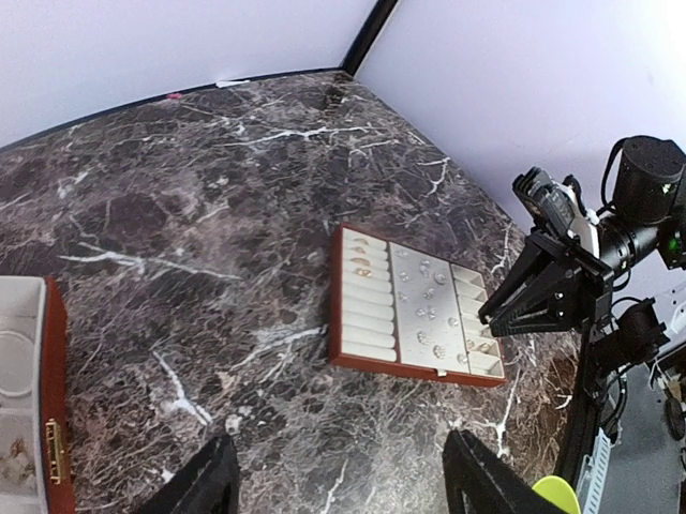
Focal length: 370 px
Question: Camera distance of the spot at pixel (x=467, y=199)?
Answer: 61.3 cm

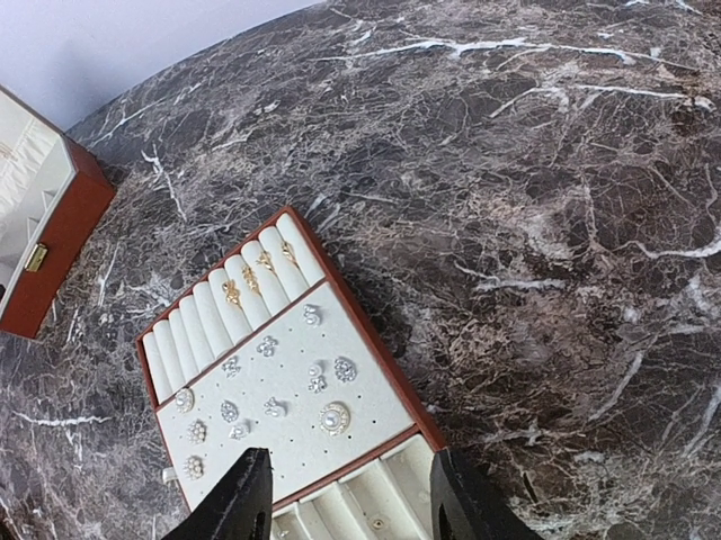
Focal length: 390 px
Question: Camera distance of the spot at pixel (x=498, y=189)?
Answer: 21.0 cm

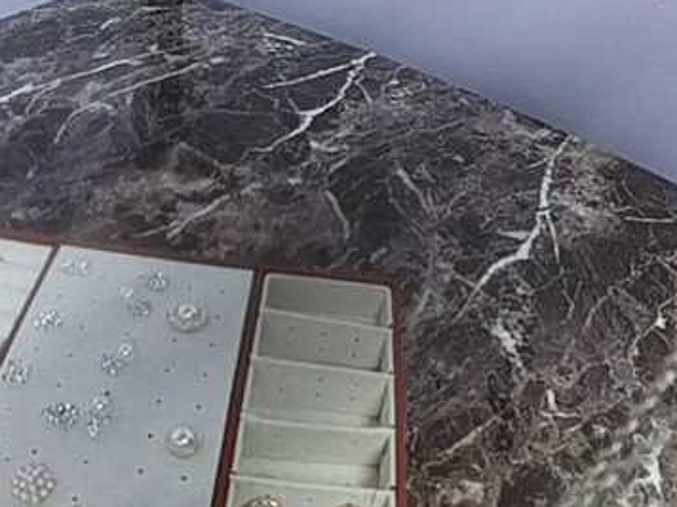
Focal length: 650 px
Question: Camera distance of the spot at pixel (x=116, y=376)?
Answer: 22.4 cm

